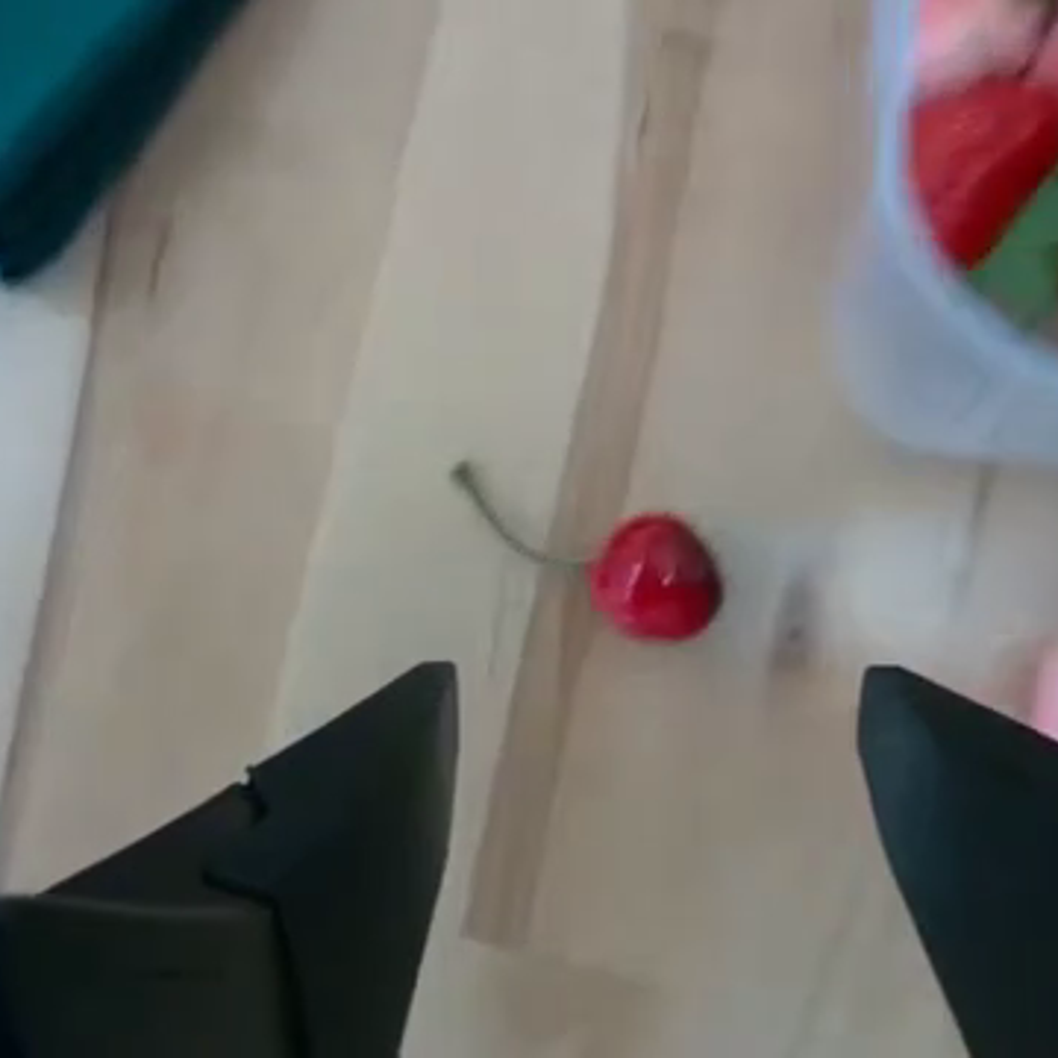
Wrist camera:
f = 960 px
Q1. Estimate the camera-relative 3D coordinates of the red cherry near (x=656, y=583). Units: inches. Axes: x right, y down, z forward.
A1. (0.6, 0.3, 6.5)

